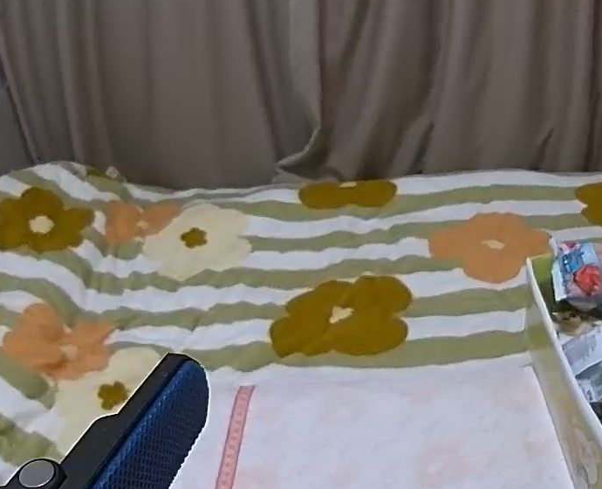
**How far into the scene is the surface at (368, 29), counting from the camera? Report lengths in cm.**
145.3

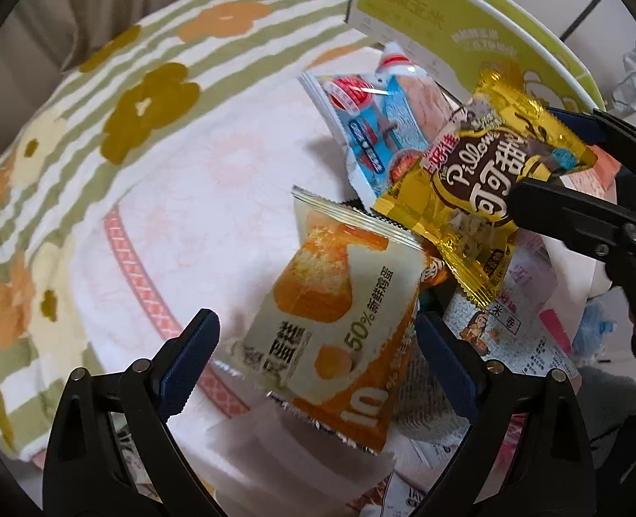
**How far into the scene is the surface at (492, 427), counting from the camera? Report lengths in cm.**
4.2

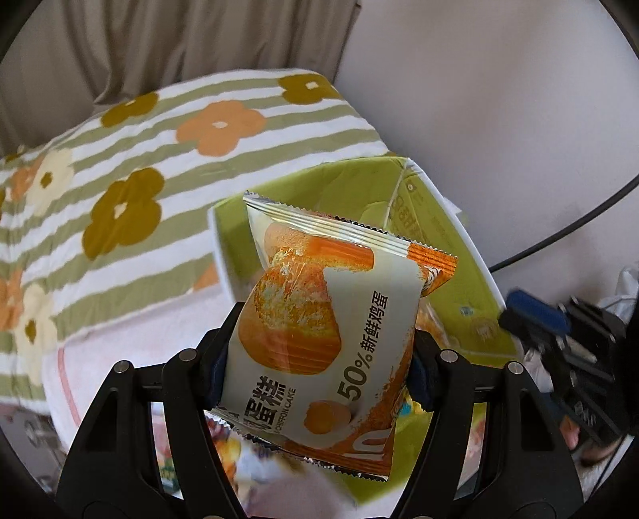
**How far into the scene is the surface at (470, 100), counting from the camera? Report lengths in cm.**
56.0

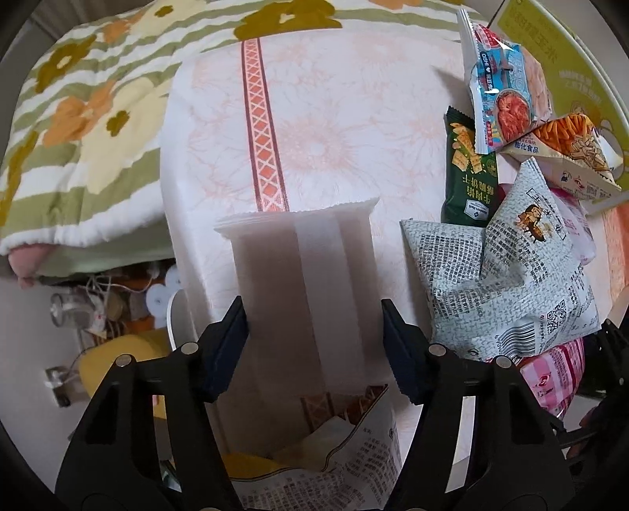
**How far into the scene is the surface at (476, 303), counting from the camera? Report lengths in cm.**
9.0

